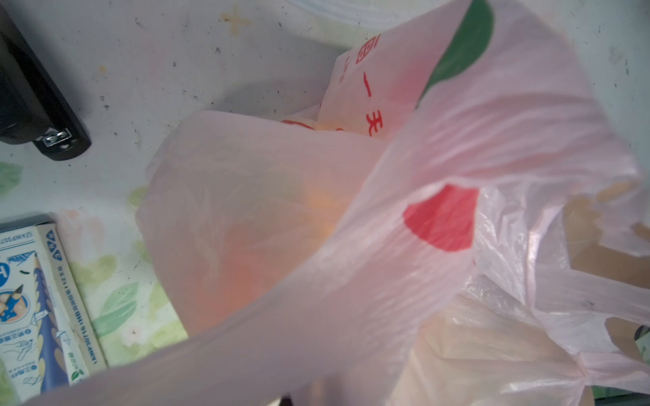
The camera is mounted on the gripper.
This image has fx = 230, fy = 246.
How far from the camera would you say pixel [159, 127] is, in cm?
19.1 cm
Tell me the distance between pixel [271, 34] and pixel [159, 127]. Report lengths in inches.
4.9 in
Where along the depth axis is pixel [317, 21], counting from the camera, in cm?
21.9 cm
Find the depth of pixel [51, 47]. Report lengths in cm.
16.8 cm
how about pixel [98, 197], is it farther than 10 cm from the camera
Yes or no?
yes
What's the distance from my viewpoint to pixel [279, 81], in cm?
21.4 cm
